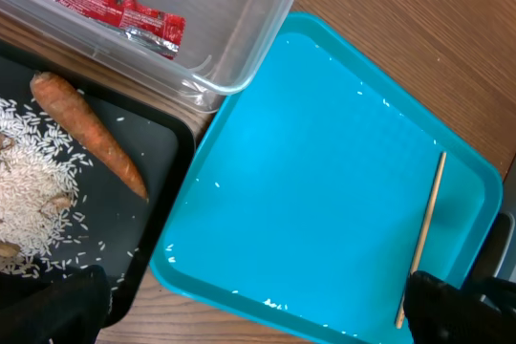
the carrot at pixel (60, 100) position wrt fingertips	15.0 cm to the left; 1.9 cm up; 16.2 cm forward.
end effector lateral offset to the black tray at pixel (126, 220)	12.1 cm to the left.
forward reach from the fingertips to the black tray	16.5 cm.
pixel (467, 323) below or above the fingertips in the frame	Below.
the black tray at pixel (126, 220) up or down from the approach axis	Down.
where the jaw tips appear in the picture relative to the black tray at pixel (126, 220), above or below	Below.
